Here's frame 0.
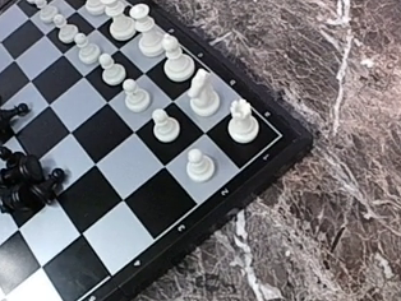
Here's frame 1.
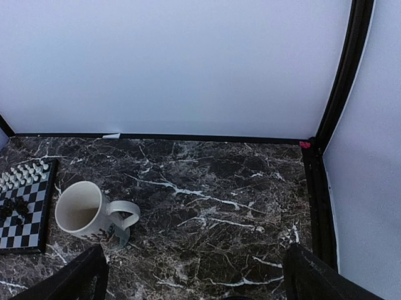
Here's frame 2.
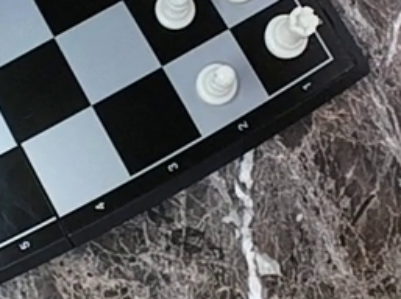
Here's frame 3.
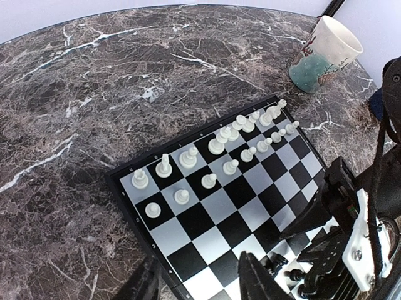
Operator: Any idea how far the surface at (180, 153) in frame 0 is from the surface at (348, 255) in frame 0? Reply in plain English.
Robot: That's roughly 115 mm.
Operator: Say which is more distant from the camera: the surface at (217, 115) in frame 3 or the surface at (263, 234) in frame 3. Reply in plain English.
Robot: That's the surface at (217, 115) in frame 3.
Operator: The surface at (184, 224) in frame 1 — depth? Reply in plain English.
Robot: About 402 mm from the camera.
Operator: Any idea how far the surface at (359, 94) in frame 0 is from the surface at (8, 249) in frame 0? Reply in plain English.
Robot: About 249 mm, straight-line.
